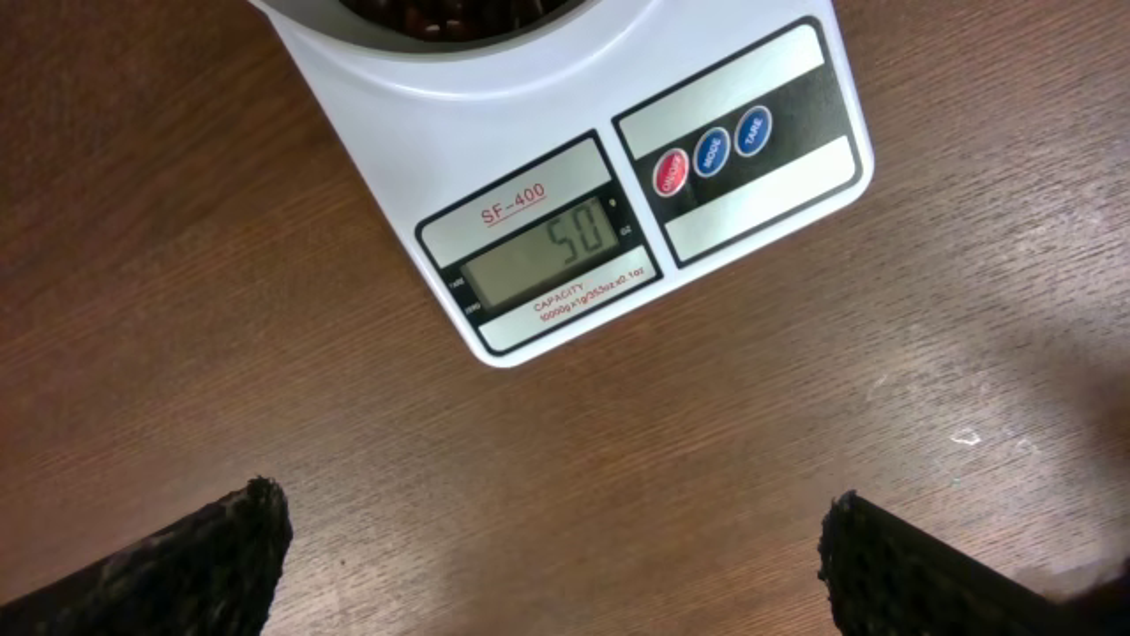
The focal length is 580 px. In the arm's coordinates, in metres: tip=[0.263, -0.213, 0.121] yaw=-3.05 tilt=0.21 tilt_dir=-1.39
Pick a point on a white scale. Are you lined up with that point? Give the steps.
White scale: pixel (590, 156)
Spot straight below the gripper: (569, 335)
Error right in the picture: about 0.007 m
Error up in the picture: about 0.062 m
Picture right, in the arm's axes = (cos(yaw), sin(yaw)) = (cos(-3.05), sin(-3.05)) = (-0.996, -0.091)
Picture up, in the arm's axes = (-sin(yaw), cos(yaw)) = (0.091, -0.996)
Move = error right * picture right + error up * picture up = 0.007 * (-0.996, -0.091) + 0.062 * (0.091, -0.996) = (-0.001, -0.062) m
New position = tip + move = (0.263, -0.213) + (-0.001, -0.062) = (0.262, -0.275) m
Distance to move = sqrt((-0.001)^2 + (-0.062)^2) = 0.062 m
Lined up (within 0.02 m)? 0.062 >= 0.02, so no
